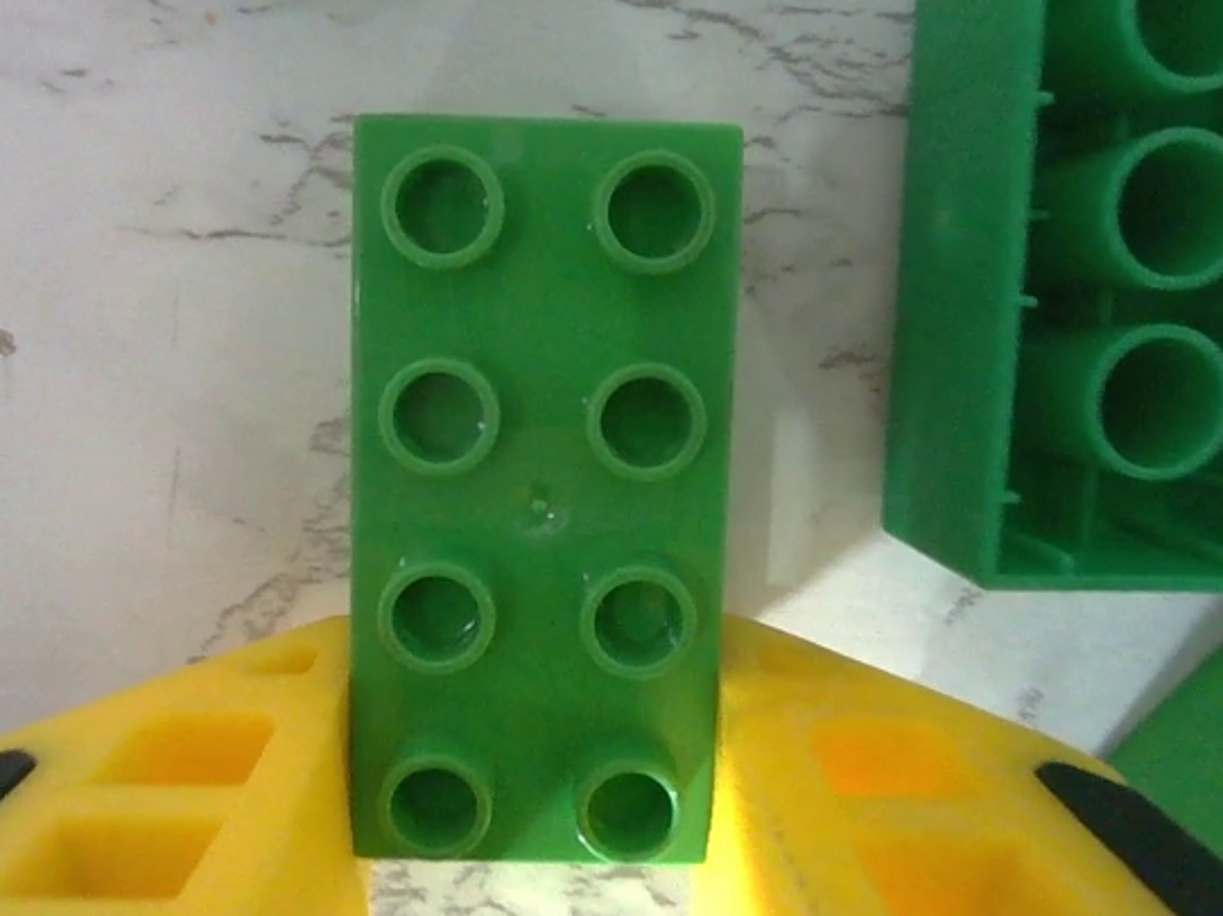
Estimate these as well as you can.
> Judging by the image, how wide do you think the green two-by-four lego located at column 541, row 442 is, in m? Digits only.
0.031
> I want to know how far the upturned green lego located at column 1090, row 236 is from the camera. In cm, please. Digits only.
7.2
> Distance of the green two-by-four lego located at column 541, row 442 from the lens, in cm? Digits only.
7.2
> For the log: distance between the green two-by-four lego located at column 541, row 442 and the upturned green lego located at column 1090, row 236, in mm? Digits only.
48
